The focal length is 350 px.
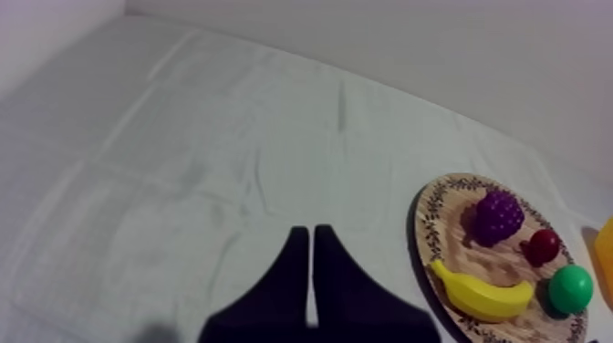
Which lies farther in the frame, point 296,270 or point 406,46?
point 406,46

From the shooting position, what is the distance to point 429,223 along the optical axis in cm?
40.7

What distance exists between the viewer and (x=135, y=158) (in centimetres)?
37.7

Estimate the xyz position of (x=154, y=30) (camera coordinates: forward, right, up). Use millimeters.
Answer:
(600, -295, 280)

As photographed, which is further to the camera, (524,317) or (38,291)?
(524,317)

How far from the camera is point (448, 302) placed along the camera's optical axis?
12.69 inches

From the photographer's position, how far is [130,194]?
1.122 ft

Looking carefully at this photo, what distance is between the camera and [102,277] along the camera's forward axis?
0.270 metres

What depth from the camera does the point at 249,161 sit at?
1.376 feet

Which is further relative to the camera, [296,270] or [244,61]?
[244,61]

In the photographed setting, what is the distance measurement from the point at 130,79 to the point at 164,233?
28.5cm

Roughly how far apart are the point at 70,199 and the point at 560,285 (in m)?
0.568

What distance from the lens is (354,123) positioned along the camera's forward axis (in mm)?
542

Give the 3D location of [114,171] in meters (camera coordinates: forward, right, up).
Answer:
(0.354, -0.215, 0.003)

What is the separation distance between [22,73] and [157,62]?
0.239 metres

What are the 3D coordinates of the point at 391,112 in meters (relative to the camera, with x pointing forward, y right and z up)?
(0.600, 0.149, 0.108)

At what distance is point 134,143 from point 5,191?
17.5 centimetres

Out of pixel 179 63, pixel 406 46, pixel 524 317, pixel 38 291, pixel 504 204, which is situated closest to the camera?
pixel 38 291

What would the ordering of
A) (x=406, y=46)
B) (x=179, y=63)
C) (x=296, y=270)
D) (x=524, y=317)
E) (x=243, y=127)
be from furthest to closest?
(x=406, y=46) → (x=179, y=63) → (x=243, y=127) → (x=524, y=317) → (x=296, y=270)

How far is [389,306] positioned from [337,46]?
0.641m

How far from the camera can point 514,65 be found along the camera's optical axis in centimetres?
59.3

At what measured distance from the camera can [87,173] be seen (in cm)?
34.2

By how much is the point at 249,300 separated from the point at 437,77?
2.206 ft
